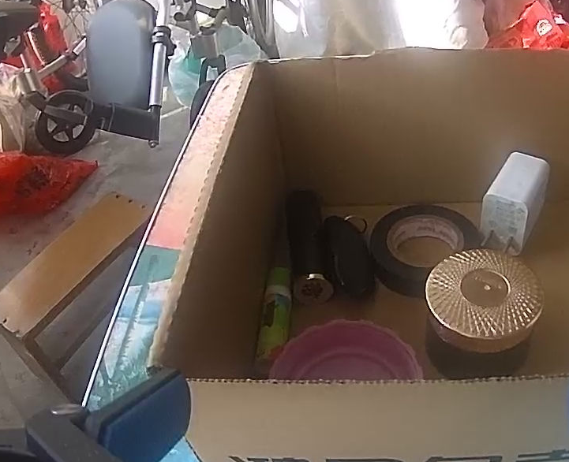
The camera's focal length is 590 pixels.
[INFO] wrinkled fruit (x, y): Not found.
[INFO] the gold-lidded jar camera distance (centimeters): 27.0
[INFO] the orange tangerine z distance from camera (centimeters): Orange tangerine not found.
